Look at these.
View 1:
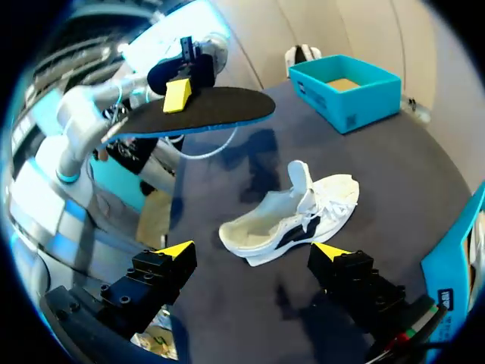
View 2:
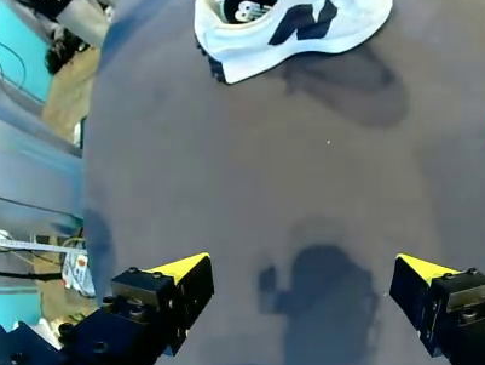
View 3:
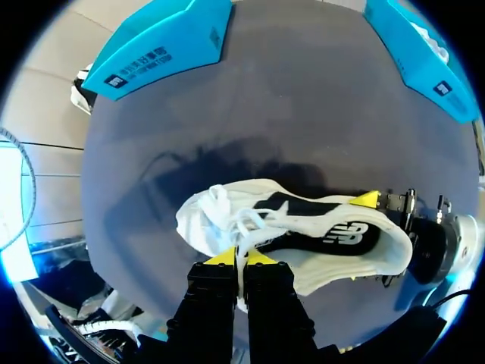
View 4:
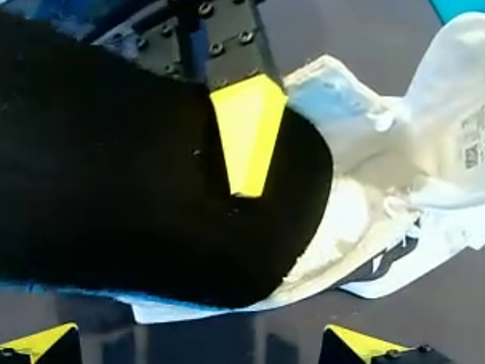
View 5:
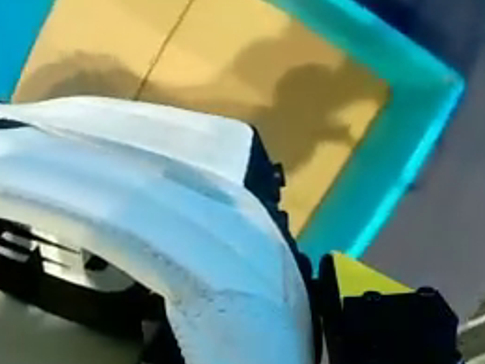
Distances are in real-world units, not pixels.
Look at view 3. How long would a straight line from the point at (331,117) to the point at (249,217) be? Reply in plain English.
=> The distance is about 195 mm.
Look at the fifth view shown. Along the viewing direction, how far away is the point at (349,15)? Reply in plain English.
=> Close to 216 mm.
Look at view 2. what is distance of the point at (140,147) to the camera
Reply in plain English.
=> I'd estimate 360 mm.
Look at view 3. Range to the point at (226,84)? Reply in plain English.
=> It's 240 mm away.
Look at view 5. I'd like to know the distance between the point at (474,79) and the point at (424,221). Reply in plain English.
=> About 156 mm.
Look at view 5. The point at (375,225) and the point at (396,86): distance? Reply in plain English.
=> roughly 160 mm
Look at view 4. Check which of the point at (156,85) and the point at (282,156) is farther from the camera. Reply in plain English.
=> I'd go with the point at (282,156).
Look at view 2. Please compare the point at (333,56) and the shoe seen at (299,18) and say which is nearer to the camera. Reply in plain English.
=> The shoe seen at (299,18) is closer.
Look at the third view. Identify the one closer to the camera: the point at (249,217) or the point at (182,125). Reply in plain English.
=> Closer: the point at (249,217)
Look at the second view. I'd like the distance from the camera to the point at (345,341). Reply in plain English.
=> Depth: 235 mm.
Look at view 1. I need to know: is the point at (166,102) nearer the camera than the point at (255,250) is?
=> yes
